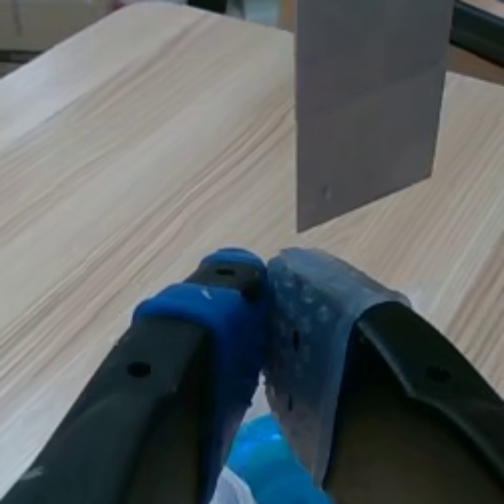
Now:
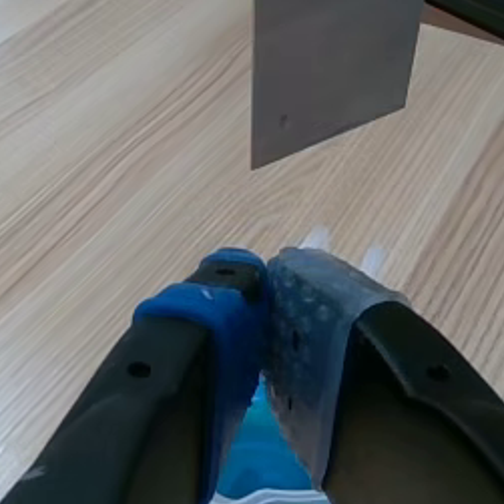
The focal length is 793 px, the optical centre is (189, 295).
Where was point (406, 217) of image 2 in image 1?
[449, 263]
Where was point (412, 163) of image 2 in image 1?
[455, 212]
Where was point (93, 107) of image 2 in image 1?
[154, 162]
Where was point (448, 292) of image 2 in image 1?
[488, 337]
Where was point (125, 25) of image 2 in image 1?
[183, 84]
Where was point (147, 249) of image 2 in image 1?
hidden
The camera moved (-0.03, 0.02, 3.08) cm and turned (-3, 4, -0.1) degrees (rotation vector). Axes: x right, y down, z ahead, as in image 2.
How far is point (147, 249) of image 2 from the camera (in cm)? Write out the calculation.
Same point in image 1: hidden, so can't triangulate
Depth ≈ 40.2 cm
